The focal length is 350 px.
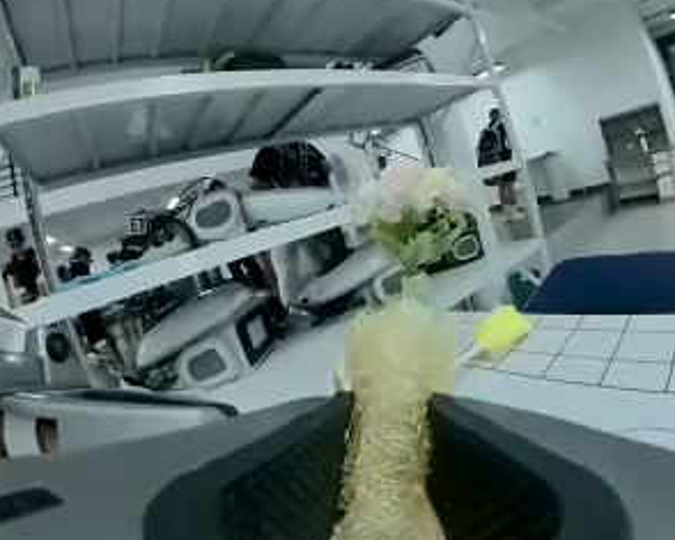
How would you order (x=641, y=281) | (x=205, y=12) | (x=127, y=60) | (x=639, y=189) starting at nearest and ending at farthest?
(x=641, y=281), (x=205, y=12), (x=127, y=60), (x=639, y=189)

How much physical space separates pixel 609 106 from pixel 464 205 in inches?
189.62

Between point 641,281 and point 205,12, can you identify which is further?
point 205,12

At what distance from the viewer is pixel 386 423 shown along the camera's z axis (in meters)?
0.101

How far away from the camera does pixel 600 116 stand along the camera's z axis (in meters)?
3.470

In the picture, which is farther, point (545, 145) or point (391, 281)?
point (545, 145)

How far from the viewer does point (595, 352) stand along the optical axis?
13.68 inches

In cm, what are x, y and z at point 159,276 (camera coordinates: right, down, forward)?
(-39.5, 2.1, 74.7)

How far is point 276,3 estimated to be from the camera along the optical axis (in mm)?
1089

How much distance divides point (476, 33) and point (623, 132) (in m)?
3.551

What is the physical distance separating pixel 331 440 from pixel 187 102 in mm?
1019

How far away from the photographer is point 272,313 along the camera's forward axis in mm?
1263

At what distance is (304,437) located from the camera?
8.5 cm

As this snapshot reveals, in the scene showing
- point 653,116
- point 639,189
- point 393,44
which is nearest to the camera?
point 393,44

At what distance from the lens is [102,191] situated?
4373 millimetres

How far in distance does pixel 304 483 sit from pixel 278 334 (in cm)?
119.3

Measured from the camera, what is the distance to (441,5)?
1318mm

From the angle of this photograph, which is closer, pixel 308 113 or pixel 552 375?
pixel 552 375

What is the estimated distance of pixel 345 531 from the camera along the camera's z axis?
99mm

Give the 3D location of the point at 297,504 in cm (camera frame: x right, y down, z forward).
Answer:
(-1.1, 6.0, 8.2)

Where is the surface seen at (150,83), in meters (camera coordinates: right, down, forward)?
(-0.462, -0.429, 0.726)

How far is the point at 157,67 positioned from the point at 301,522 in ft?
5.379

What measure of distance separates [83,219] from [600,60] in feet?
23.751
